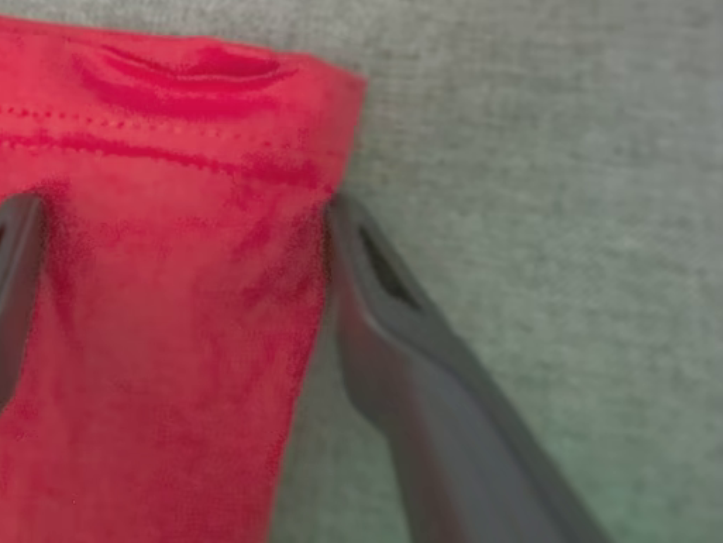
[INFO] the spot at pixel 619,28 depth value: 11.8 centimeters
[INFO] camera depth of the spot at pixel 646,144: 11.7 centimeters
[INFO] sensor-to-spot at pixel 423,247 distance: 11.0 centimeters
